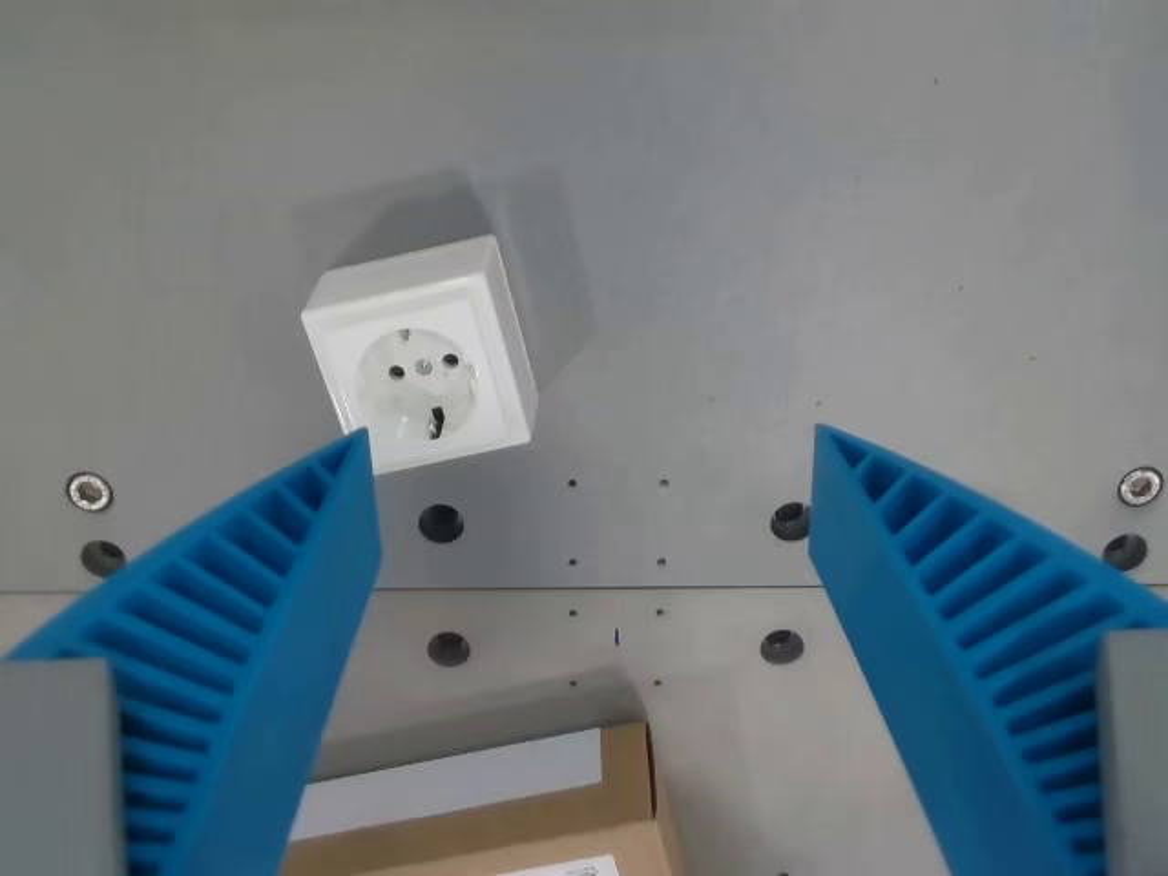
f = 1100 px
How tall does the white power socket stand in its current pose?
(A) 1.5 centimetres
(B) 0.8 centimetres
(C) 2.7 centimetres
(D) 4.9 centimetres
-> D
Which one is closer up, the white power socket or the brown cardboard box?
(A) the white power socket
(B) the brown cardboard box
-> A
